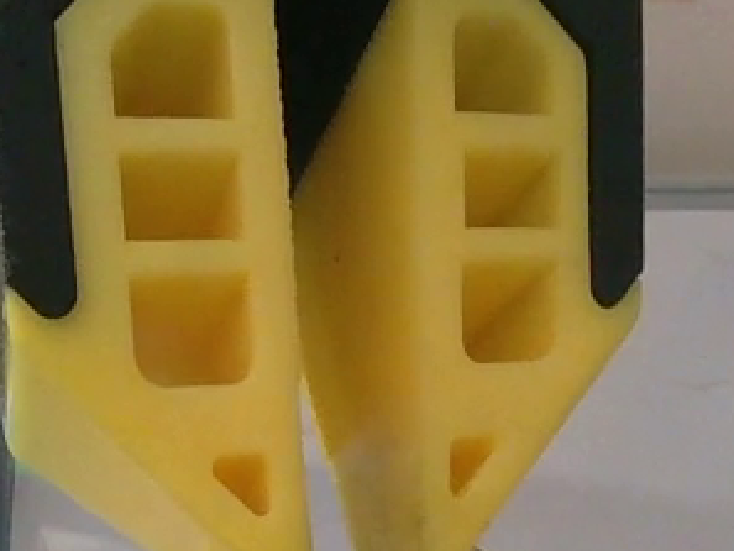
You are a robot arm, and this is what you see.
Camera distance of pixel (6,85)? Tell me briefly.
Pixel (6,85) lies at roughly 80 mm from the camera.
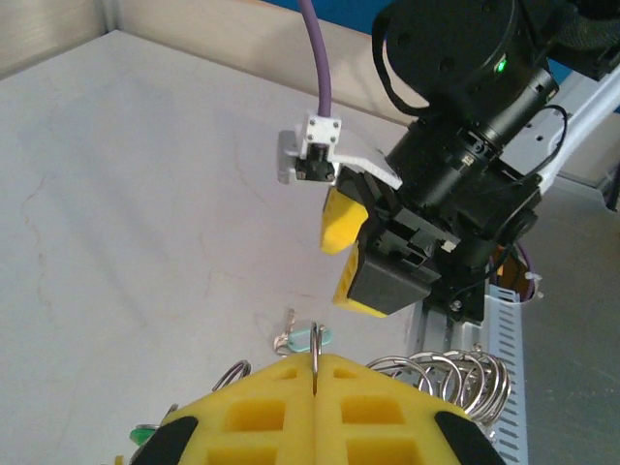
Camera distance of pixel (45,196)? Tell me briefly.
Pixel (45,196) lies at roughly 460 mm from the camera.
